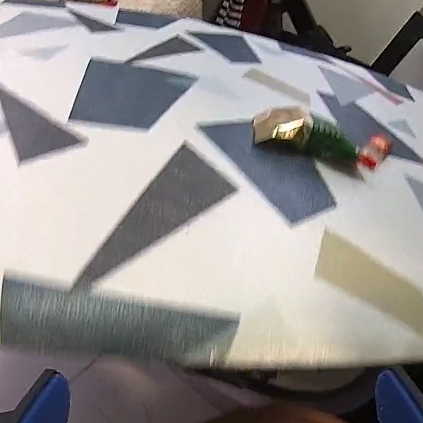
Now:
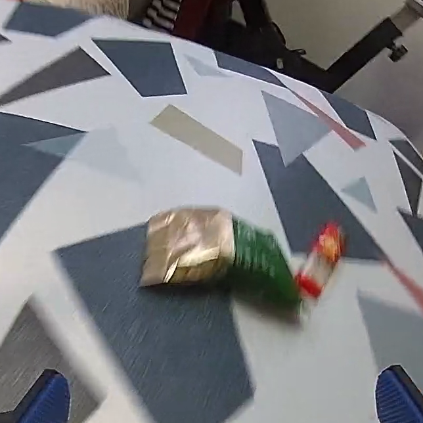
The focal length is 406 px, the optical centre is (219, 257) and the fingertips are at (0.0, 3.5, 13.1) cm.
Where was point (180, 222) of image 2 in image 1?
[275, 114]
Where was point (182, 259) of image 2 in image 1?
[280, 126]
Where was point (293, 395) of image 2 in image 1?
[363, 211]
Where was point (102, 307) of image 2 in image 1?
[231, 151]
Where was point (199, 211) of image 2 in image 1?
[287, 109]
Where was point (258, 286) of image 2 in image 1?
[330, 148]
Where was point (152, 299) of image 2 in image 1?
[262, 151]
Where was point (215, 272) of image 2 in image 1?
[301, 135]
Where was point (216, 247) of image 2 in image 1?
[301, 120]
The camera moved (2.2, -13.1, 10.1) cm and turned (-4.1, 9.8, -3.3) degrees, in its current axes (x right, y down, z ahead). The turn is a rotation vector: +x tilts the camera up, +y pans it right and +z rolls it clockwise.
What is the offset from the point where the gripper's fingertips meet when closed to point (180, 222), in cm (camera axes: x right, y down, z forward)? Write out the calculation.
Match in image 1: (275, 114)
Lens distortion: too large to triangulate
Depth by eye ≈ 23.0 cm
Right of the camera = (x - centre x) * depth / focal length = (180 - 219) * 23.0 / 406 = -2.2 cm
Down from the camera = (y - centre y) * depth / focal length = (222 - 257) * 23.0 / 406 = -2.0 cm
From the fingertips = (right, down, depth) - fingertips = (-2.2, -2.0, 23.0) - (0.0, 3.5, 13.1) = (-2.2, -5.5, 9.9) cm
Between the fingers? no
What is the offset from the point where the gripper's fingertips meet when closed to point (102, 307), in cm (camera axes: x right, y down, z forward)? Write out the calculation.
Match in image 1: (231, 151)
Lens distortion: small
With the camera's turn undone = (231, 151) rotated by (4.1, -9.8, 3.3) degrees = (168, 117)
Shift in y = 117 - 307 = -190 px
Pixels from centre = 117 - 257 = -140 px
Depth = (focal length * move down - pixels from centre * move ahead) / shift = (406 * (-13.1) - (-140) * 10.1) / (-190) = (-5318.6 - (-1414)) / (-190) = -3904.6 / (-190) = 20.6 cm
Right of the camera ≈ -6.2 cm
Down from the camera ≈ 2.6 cm
From the fingertips = (right, down, depth) - fingertips = (-6.2, 2.6, 20.6) - (0.0, 3.5, 13.1) = (-6.2, -0.9, 7.5) cm
Between the fingers? no
